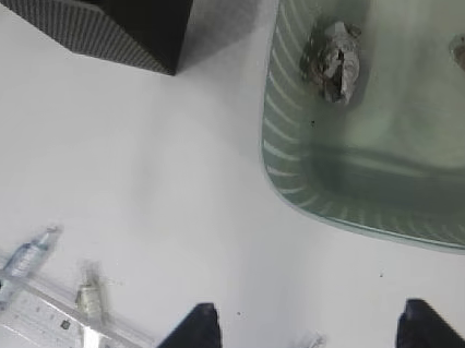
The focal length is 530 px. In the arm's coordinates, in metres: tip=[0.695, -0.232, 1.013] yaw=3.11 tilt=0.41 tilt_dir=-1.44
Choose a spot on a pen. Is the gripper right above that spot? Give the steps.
Pen: pixel (28, 258)
Spot straight below the gripper: (323, 234)
Error right in the picture ≈ -0.187 m
Error up in the picture ≈ -0.014 m
Picture right, in the arm's axes = (cos(yaw), sin(yaw)) = (cos(3.11), sin(3.11)) = (-1.000, 0.032)
Picture up, in the arm's axes = (-sin(yaw), cos(yaw)) = (-0.032, -1.000)
Move = error right × picture right + error up × picture up = -0.187 × (-1.000, 0.032) + (-0.014) × (-0.032, -1.000) = (0.187, 0.008) m
Goal = tip + move = (0.695, -0.232) + (0.187, 0.008) = (0.882, -0.224) m
Length of the move = √(0.187² + 0.008²) = 0.187 m
Lined up (within 0.02 m)? 0.187 ≥ 0.02, so no
